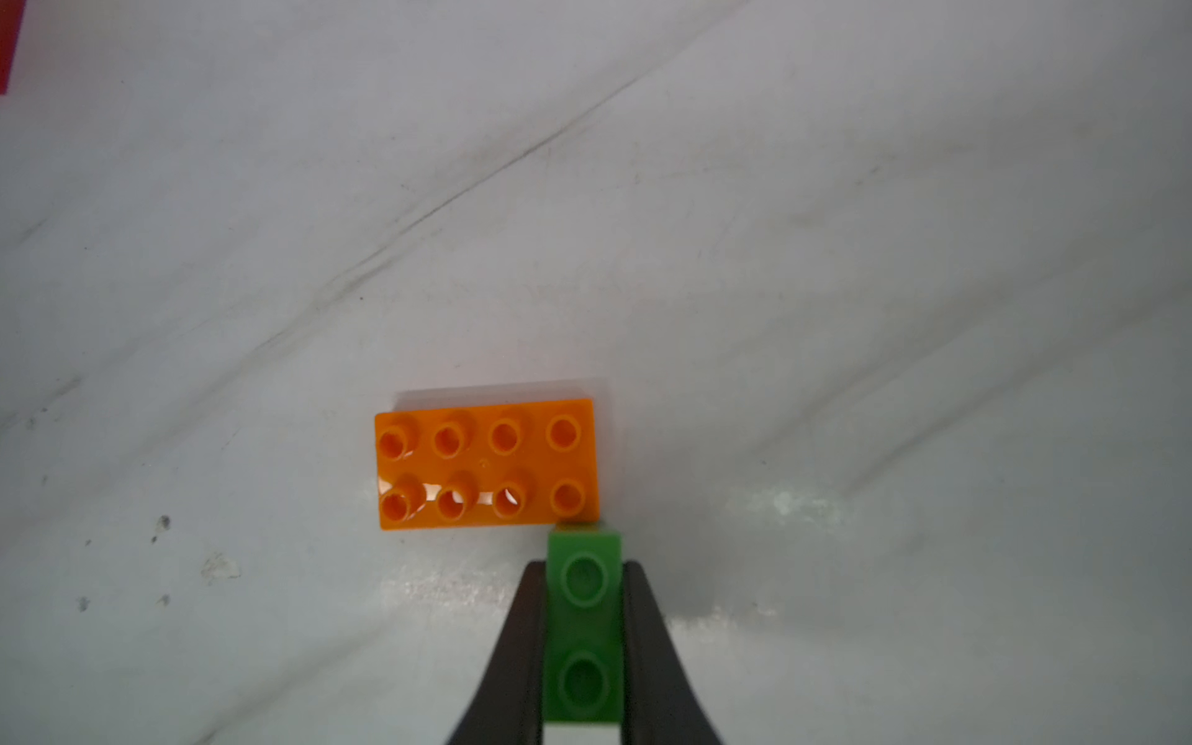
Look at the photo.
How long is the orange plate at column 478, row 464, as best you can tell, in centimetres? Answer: I make the orange plate at column 478, row 464 about 6.0 centimetres.
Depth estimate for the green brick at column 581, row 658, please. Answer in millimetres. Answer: It's 77 millimetres away.
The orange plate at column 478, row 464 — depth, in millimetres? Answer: Estimated at 114 millimetres.
